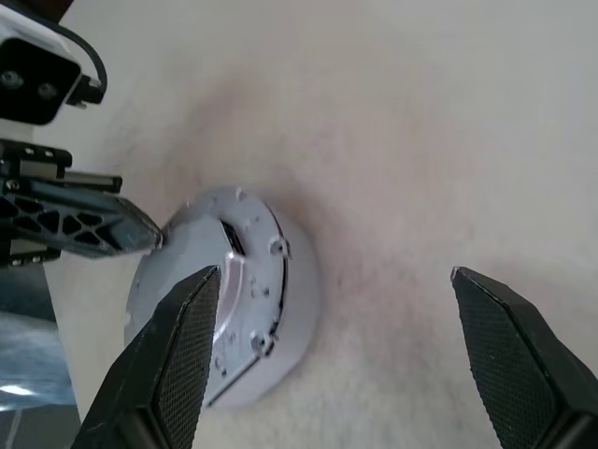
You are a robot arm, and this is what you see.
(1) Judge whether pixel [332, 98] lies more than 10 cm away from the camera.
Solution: Yes
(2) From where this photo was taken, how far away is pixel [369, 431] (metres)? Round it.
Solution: 0.13
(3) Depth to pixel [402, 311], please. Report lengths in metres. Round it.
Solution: 0.13
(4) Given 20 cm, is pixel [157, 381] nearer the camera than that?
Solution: Yes
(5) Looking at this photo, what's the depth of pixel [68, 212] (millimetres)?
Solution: 153
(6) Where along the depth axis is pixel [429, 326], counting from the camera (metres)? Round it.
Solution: 0.13
